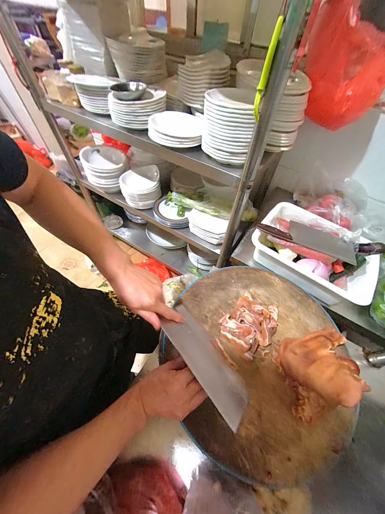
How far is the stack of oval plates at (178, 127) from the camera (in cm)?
70.3
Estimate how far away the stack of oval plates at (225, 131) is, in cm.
61.4
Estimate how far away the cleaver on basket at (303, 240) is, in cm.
65.5
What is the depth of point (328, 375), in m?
0.36
